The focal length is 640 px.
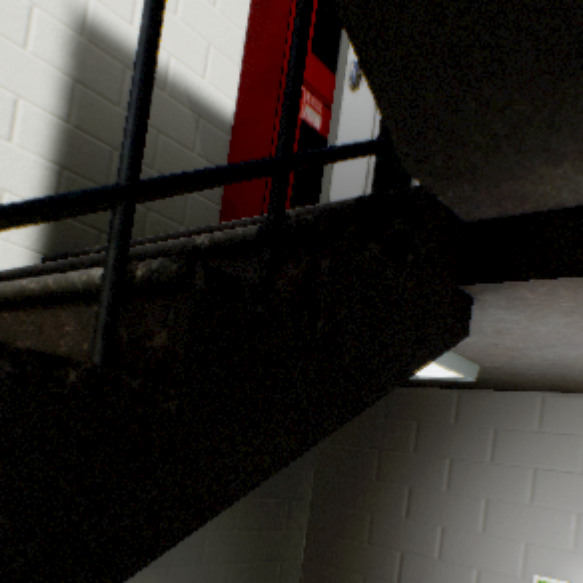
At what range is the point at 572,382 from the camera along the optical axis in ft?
8.45

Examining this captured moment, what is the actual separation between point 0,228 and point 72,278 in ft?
1.01

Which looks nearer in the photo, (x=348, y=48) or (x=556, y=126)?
(x=556, y=126)

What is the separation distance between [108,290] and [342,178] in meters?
2.00

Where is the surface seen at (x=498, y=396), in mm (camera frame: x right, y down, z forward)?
(975, 516, 3031)

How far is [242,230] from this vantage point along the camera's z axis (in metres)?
1.27

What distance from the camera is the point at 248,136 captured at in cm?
311

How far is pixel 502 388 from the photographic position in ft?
9.71

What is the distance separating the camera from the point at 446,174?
4.50 feet

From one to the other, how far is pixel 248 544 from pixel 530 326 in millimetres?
1929

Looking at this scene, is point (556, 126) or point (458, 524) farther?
point (458, 524)

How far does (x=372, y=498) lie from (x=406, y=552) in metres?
0.33

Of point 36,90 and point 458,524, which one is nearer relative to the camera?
point 36,90

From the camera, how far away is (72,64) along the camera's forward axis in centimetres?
255

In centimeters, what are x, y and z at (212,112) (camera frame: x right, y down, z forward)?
(-37, -77, 310)

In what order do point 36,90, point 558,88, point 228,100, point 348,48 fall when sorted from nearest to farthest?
point 558,88, point 36,90, point 348,48, point 228,100

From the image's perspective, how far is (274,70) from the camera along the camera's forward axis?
3117mm

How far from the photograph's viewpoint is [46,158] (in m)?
2.42

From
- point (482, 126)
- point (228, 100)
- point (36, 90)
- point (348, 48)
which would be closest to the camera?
point (482, 126)

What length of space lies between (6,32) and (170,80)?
73 cm

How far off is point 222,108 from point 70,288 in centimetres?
226

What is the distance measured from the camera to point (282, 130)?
45.9 inches

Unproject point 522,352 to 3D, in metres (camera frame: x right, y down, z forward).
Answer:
(0.76, 0.22, 2.16)
